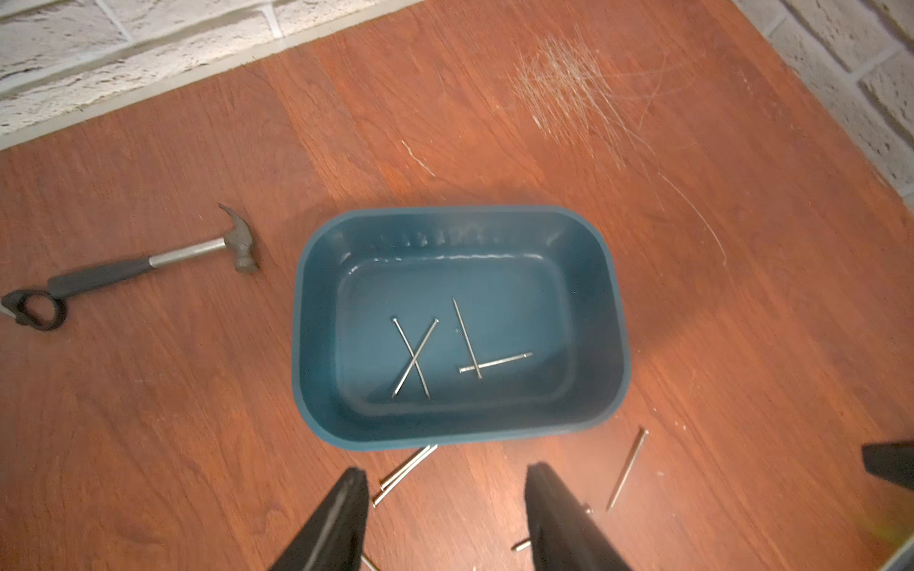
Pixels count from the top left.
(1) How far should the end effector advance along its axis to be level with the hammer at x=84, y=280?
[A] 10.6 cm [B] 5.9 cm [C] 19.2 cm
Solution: [C] 19.2 cm
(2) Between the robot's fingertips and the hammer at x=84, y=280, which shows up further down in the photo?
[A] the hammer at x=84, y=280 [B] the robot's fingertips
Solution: [B] the robot's fingertips
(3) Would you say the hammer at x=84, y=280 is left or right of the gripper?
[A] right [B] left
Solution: [B] left
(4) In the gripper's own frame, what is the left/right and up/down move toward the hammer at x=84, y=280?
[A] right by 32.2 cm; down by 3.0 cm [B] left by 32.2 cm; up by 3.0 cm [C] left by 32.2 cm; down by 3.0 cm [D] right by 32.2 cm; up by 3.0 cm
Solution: [C] left by 32.2 cm; down by 3.0 cm
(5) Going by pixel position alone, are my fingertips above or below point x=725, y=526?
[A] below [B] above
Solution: [B] above
